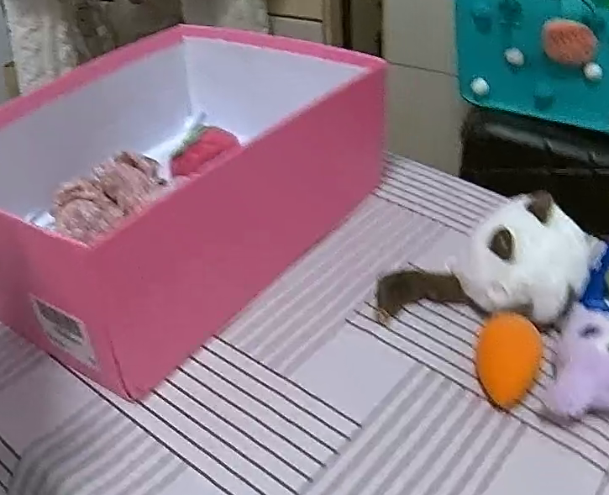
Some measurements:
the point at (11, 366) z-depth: 34.9 centimetres.
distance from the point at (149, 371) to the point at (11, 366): 9.8 centimetres.
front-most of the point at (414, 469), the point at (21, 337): The point at (414, 469).
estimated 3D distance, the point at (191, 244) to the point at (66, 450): 12.7 centimetres.
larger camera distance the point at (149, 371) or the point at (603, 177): The point at (603, 177).
